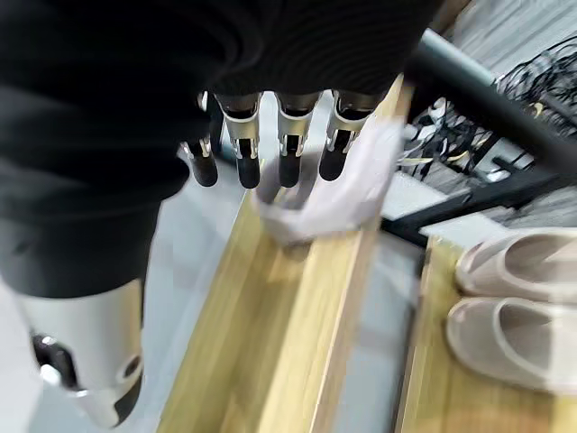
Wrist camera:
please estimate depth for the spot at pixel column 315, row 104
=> Close to 12.8 cm.
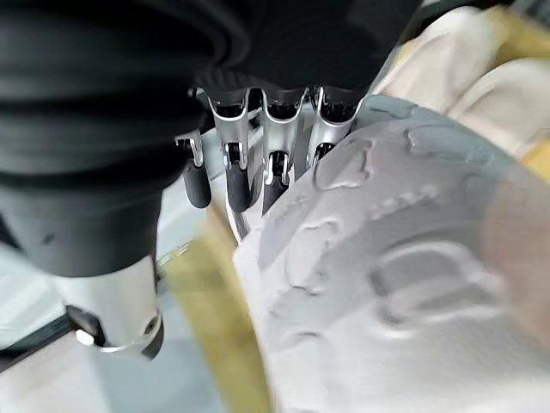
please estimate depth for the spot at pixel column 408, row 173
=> Close to 7.8 cm.
